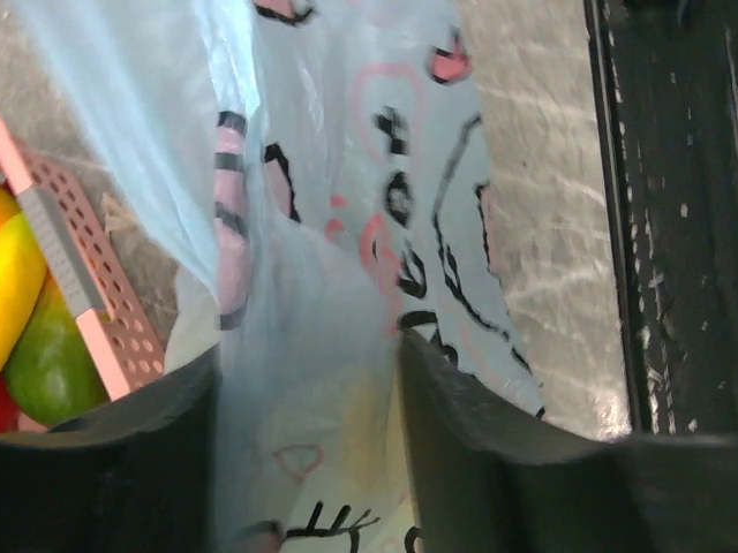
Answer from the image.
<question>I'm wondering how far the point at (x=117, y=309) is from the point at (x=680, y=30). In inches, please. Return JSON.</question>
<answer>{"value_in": 14.8}</answer>
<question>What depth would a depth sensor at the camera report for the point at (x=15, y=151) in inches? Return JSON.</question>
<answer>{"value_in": 10.4}</answer>
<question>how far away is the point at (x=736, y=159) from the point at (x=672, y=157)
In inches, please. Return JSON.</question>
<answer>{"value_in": 1.3}</answer>
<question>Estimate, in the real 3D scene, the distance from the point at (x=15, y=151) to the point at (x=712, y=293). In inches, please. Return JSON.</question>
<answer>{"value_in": 15.4}</answer>
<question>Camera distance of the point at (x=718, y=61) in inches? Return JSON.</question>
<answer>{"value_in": 11.6}</answer>
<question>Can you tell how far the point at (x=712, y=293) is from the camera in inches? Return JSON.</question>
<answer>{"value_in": 10.9}</answer>
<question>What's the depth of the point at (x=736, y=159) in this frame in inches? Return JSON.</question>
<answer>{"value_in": 11.2}</answer>
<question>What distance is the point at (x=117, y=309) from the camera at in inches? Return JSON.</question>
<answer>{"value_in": 11.4}</answer>
